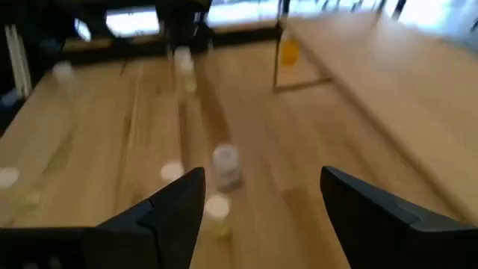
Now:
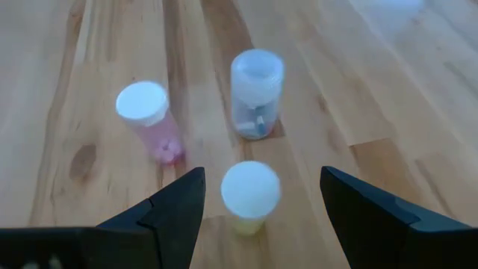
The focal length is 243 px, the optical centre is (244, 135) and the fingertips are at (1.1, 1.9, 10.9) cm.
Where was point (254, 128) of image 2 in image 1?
[226, 184]
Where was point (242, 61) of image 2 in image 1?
[217, 151]
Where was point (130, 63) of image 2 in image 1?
[160, 148]
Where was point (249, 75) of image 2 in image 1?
[221, 157]
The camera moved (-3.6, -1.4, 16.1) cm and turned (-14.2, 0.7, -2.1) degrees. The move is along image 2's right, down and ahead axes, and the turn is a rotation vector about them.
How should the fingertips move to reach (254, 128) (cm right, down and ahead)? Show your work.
Same point in image 1: (226, 184)
Lens distortion: small
Without the rotation = (226, 184) rotated by (14.2, -0.7, 2.1) degrees = (223, 122)
Shift in x = 223 - 254 = -31 px
Pixels from centre = 223 - 244 = -21 px
Depth = (focal length · move right - pixels from centre · move ahead) / shift = (243 · (-3.6) - (-21) · 16.1) / (-31) = (-874.8 - (-338.1)) / (-31) = -536.7 / (-31) = 17.3 cm
Right of the camera = (x - centre x) · depth / focal length = (254 - 244) · 17.3 / 243 = 0.7 cm
Down from the camera = (y - centre y) · depth / focal length = (128 - 135) · 17.3 / 243 = -0.5 cm
From the fingertips = (right, down, depth) - fingertips = (0.7, -0.5, 17.3) - (1.1, 1.9, 10.9) = (-0.4, -2.4, 6.4) cm
Between the fingers? no
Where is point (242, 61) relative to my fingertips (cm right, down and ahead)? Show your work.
Same point in image 1: (217, 151)
Lens distortion: small
Without the rotation = (217, 151) rotated by (14.2, -0.7, 2.1) degrees = (214, 89)
Shift in x = 214 - 242 = -28 px
Pixels from centre = 214 - 244 = -30 px
Depth = (focal length · move right - pixels from centre · move ahead) / shift = (243 · (-3.6) - (-30) · 16.1) / (-28) = (-874.8 - (-483)) / (-28) = -391.8 / (-28) = 14.0 cm
Right of the camera = (x - centre x) · depth / focal length = (242 - 244) · 14.0 / 243 = -0.1 cm
Down from the camera = (y - centre y) · depth / focal length = (61 - 135) · 14.0 / 243 = -4.3 cm
From the fingertips = (right, down, depth) - fingertips = (-0.1, -4.3, 14.0) - (1.1, 1.9, 10.9) = (-1.2, -6.2, 3.1) cm
Between the fingers? no
